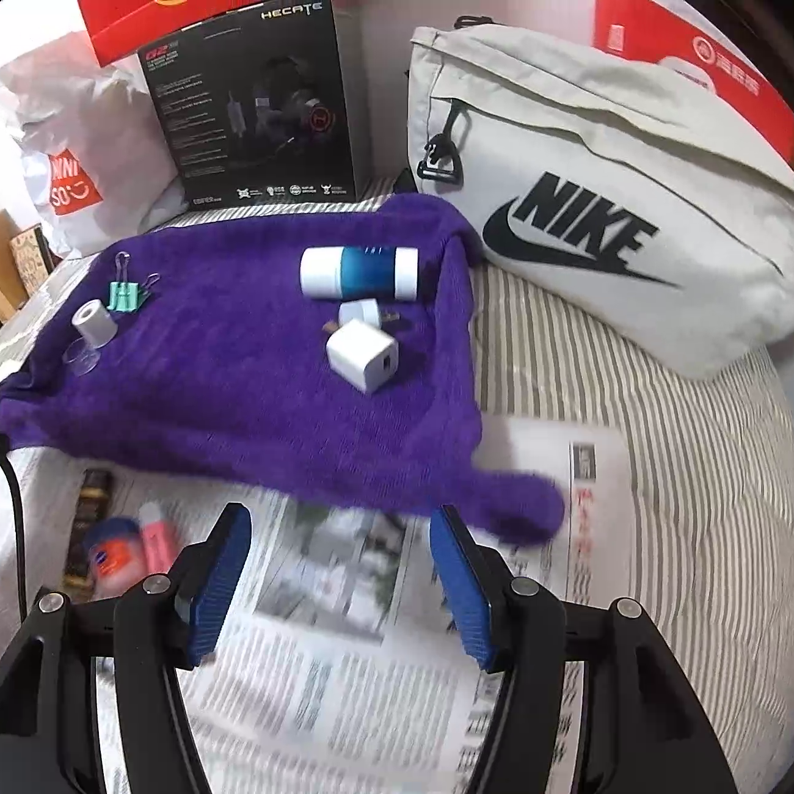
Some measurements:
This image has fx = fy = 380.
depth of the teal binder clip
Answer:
approx. 276 mm
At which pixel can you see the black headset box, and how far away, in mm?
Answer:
(x=251, y=107), 264 mm
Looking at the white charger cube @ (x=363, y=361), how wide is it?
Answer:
approx. 40 mm
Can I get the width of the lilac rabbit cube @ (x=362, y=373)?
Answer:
no lilac rabbit cube in this image
